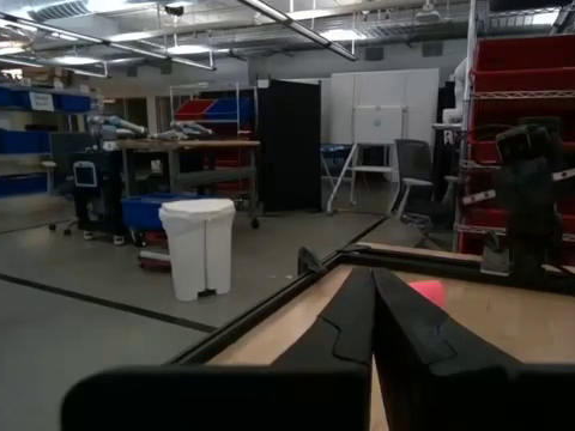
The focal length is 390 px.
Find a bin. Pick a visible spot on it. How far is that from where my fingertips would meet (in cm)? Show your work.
Where the fingertips would meet: at (371, 286), depth ≈ 11.0 cm
Bin: at (195, 219), depth ≈ 234.8 cm
Forward = object depth − fingertip depth = 234.8 − 11.0 = 223.8 cm
Right of the fingertips ≈ -85.6 cm
Down from the fingertips ≈ -1.5 cm
Distance = √(forward² + right² + down²) = √(223.8² + (-85.6)² + (-1.5)²) = 239.6 cm
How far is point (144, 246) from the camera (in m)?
3.477
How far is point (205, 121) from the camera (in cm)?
509.4
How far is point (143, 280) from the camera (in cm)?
280.3
